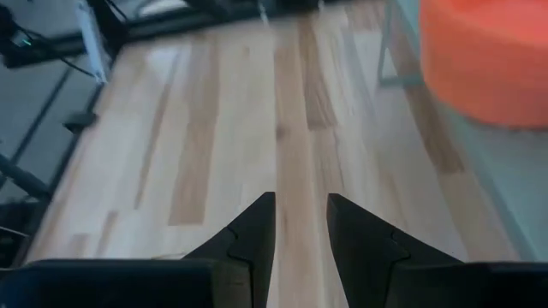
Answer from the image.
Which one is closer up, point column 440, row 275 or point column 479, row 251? Point column 440, row 275
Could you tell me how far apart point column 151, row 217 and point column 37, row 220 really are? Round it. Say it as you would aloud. Seven inches
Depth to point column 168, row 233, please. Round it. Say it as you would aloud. Thirteen inches
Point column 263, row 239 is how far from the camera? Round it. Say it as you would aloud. Three inches
